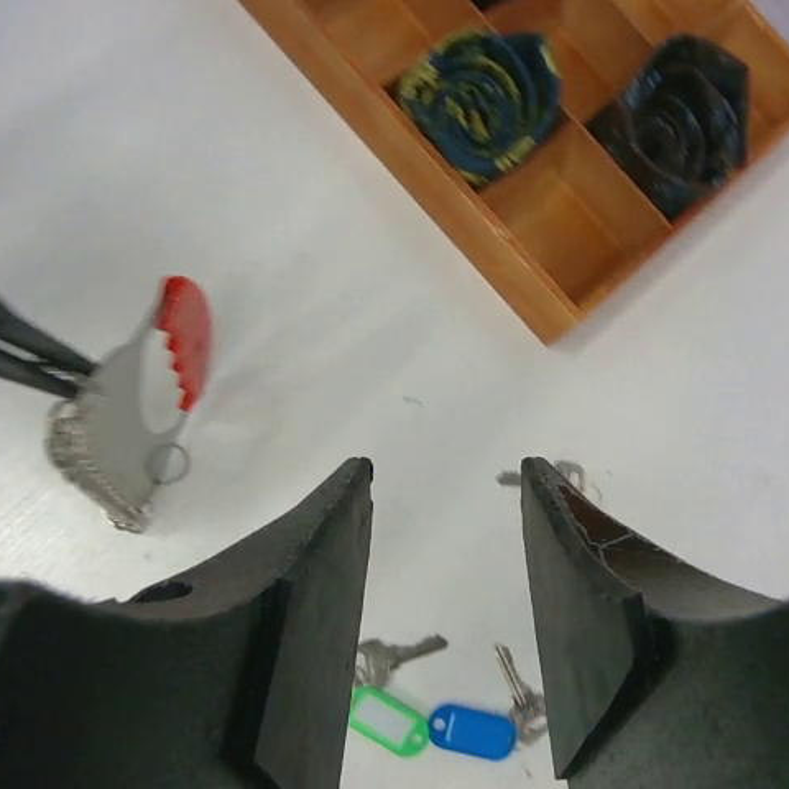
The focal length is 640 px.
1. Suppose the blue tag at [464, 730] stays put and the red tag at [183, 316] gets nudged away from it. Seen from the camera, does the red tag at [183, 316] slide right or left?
left
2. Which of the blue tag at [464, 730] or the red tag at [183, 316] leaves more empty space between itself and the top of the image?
the blue tag
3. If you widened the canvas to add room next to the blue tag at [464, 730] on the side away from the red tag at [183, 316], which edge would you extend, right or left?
right
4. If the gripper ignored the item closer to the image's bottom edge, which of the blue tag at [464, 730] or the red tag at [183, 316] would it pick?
the red tag
